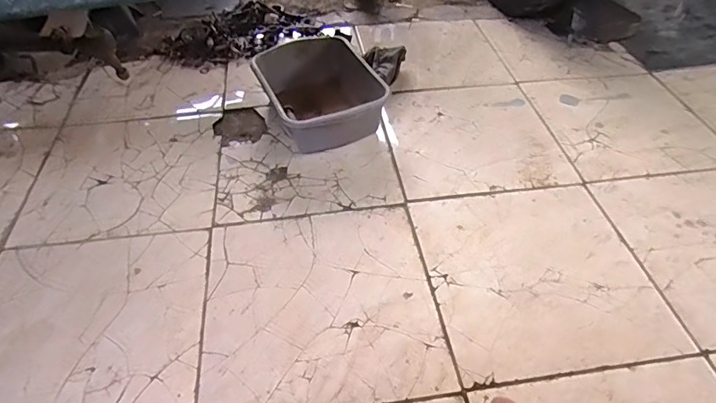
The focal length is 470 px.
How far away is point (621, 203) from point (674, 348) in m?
0.33

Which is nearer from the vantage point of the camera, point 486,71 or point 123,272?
point 123,272

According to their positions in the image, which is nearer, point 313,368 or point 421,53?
point 313,368

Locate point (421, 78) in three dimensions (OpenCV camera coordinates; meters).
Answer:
(0.176, -0.343, 1.311)

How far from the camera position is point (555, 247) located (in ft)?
3.00

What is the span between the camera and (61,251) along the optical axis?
36.53 inches

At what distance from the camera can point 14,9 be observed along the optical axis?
1.618ft

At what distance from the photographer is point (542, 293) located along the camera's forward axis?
84.3cm

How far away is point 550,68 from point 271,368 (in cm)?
112.6

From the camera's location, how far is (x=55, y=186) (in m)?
1.04

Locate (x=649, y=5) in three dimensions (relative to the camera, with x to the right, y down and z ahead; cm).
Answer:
(99.0, -66.3, 159.1)

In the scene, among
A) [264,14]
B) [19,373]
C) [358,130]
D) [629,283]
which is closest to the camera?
[19,373]

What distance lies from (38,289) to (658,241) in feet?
3.84

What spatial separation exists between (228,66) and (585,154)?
0.98 m

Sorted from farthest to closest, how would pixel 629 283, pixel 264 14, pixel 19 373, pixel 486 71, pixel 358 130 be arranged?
pixel 264 14
pixel 486 71
pixel 358 130
pixel 629 283
pixel 19 373

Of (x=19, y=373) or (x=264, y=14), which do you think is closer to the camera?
(x=19, y=373)

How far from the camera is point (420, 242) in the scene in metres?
0.93

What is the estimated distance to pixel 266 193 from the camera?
3.401ft

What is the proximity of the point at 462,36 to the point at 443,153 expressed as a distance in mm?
580

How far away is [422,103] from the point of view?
122.9 cm

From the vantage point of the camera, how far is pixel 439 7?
1645 millimetres

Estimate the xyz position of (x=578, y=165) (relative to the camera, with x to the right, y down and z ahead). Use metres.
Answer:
(0.502, -0.082, 1.069)

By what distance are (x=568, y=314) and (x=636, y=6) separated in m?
1.32
